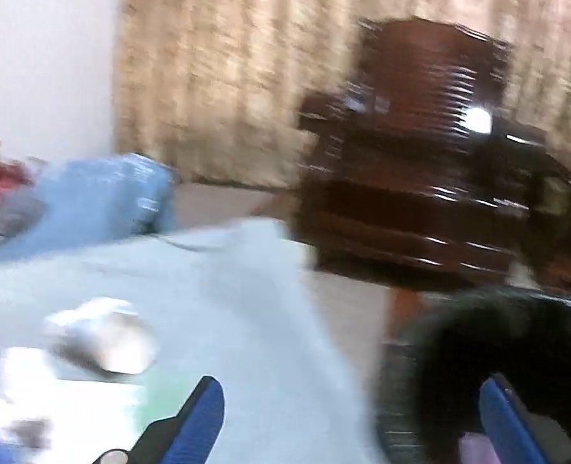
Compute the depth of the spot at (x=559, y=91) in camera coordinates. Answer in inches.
55.9 in
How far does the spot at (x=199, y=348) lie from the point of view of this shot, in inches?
12.6 in
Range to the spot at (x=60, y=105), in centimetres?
185.0 cm
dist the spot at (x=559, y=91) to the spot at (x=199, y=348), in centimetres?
189.7 cm
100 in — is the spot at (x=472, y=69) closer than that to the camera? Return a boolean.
true
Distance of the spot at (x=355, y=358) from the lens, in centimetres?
100.2 cm
